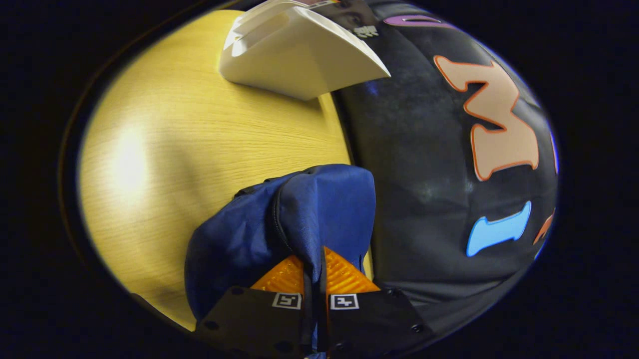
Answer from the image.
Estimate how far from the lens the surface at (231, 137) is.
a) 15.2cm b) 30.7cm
a)

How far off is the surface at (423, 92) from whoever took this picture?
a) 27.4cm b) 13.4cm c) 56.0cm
a)

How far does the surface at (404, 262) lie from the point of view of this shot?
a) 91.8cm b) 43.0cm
b)

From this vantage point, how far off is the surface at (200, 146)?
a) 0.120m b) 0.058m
a)

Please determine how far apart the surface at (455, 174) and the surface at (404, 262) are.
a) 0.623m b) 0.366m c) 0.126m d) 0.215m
b)

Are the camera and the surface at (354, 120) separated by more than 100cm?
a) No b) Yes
a)

